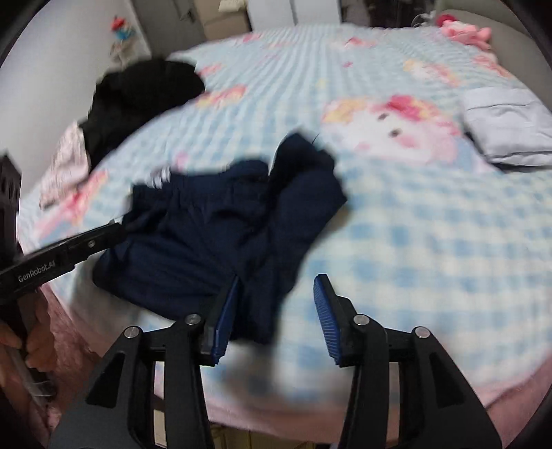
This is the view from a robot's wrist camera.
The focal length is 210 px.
[INFO] the point at (193, 304) depth value (centimeters): 13.2
[INFO] more distant: the point at (425, 255) or the point at (357, 113): point at (357, 113)
[INFO] farther from viewpoint the point at (329, 102) vs the point at (357, 278): point at (329, 102)
[INFO] camera range to the point at (231, 145) (centimeters): 24.2
[INFO] the point at (153, 256) depth (from camera) (centimeters): 15.1
[INFO] range the point at (329, 102) to the point at (193, 304) (centimeters): 30.4
